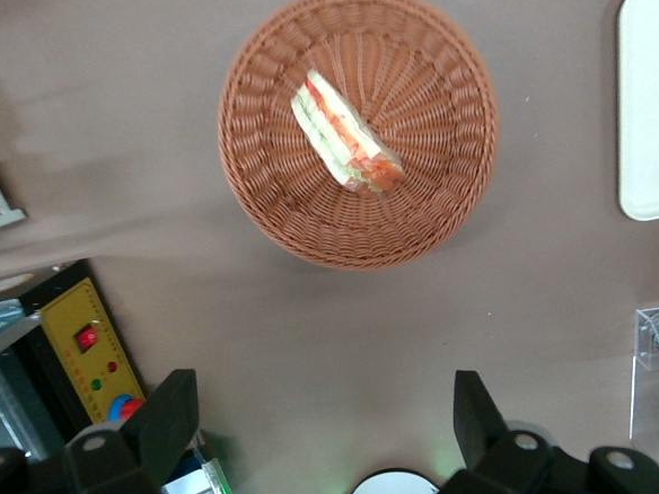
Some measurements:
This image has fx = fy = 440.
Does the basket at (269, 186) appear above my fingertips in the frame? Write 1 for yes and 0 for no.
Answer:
1
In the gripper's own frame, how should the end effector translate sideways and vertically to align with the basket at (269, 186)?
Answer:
9 centimetres left, then 5 centimetres up
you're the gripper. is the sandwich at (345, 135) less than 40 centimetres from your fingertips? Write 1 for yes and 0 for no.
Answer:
1
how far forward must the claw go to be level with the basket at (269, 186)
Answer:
about 36 centimetres
